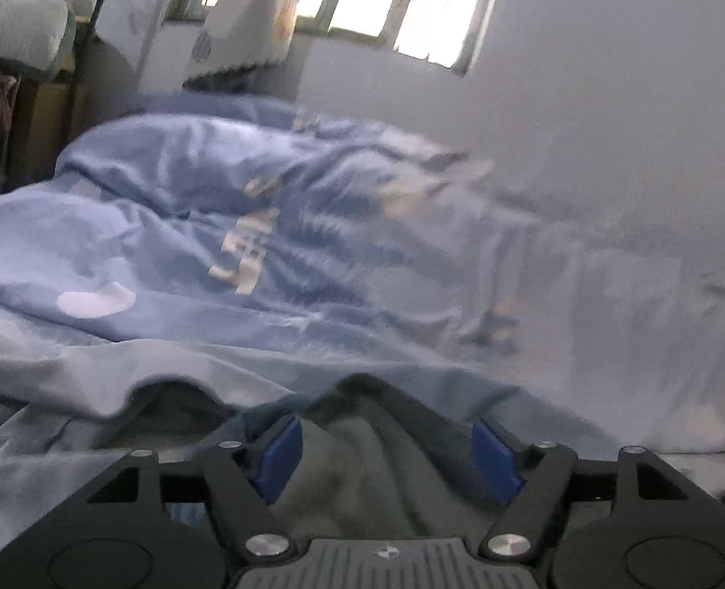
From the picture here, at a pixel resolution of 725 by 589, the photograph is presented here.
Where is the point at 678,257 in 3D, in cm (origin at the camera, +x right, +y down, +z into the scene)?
(79.7, -11.3, 81.6)

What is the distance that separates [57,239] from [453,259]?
23.16 inches

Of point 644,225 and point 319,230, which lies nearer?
point 319,230

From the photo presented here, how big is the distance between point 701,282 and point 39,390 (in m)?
1.146

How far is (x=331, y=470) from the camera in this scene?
0.616ft

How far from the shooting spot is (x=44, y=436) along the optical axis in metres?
0.197

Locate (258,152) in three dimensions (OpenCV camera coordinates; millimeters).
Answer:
(-185, -254, 685)

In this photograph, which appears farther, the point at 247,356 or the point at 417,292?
the point at 417,292

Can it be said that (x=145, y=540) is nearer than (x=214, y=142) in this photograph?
Yes

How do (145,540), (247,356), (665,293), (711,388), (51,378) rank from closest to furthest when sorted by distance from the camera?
(145,540) → (51,378) → (247,356) → (711,388) → (665,293)

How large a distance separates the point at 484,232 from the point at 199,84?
83.1cm

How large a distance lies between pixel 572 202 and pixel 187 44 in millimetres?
1156

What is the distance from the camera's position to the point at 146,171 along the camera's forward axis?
2.120 feet

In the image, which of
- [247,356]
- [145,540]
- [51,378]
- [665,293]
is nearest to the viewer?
[145,540]

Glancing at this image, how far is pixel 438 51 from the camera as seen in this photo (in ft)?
3.526

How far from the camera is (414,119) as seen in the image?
103.7 centimetres

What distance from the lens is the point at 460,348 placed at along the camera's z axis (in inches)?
20.81

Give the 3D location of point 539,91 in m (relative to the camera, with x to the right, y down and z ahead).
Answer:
(0.491, -0.590, 0.990)

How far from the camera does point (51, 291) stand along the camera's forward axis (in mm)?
367

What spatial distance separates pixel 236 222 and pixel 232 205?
5.3 cm

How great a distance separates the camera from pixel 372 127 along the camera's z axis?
0.948 metres

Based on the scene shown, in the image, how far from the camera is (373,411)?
258mm

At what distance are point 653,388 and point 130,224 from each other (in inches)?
34.74
